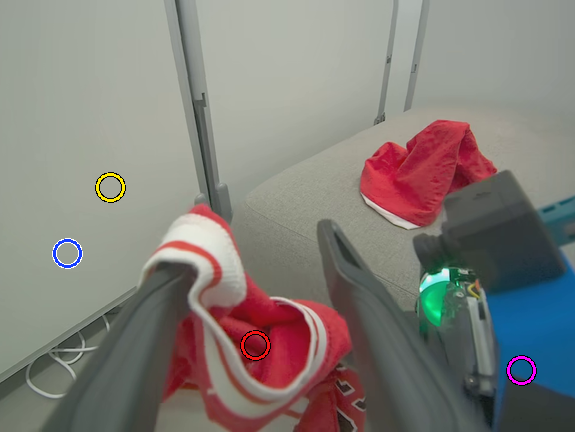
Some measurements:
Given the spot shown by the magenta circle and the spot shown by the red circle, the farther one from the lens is the spot shown by the red circle.
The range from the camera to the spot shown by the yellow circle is 60.7 centimetres.
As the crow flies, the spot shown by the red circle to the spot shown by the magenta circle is 8.3 centimetres.
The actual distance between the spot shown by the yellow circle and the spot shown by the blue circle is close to 16.4 centimetres.
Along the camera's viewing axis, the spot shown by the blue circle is 58.2 centimetres out.
